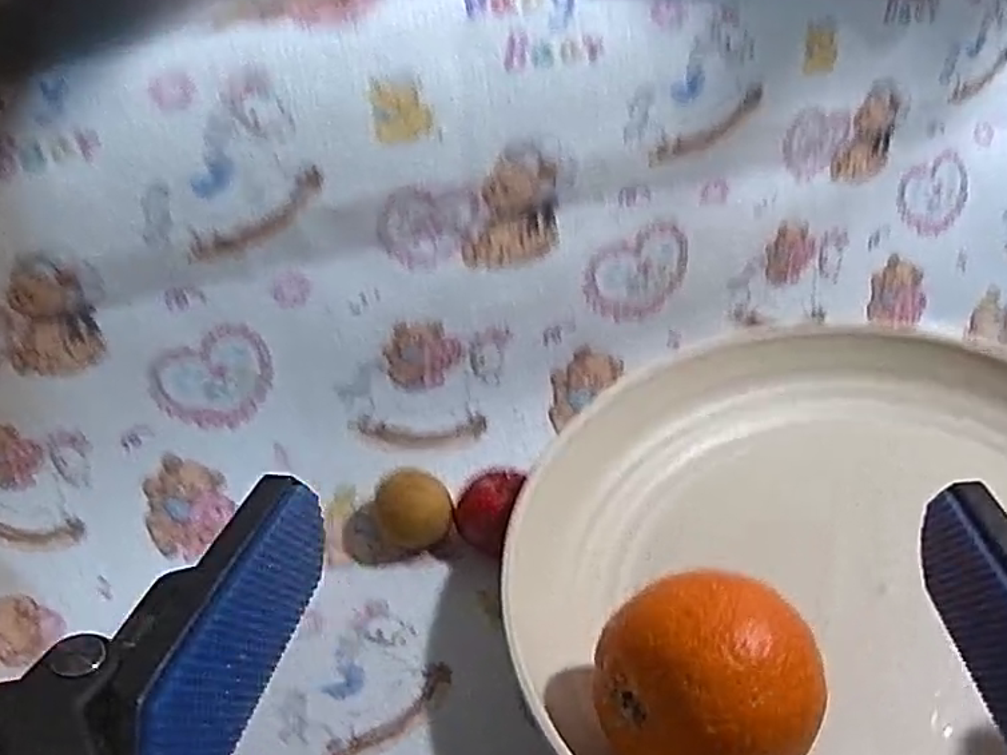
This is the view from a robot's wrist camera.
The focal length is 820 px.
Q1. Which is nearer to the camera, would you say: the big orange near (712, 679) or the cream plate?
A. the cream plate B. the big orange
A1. B

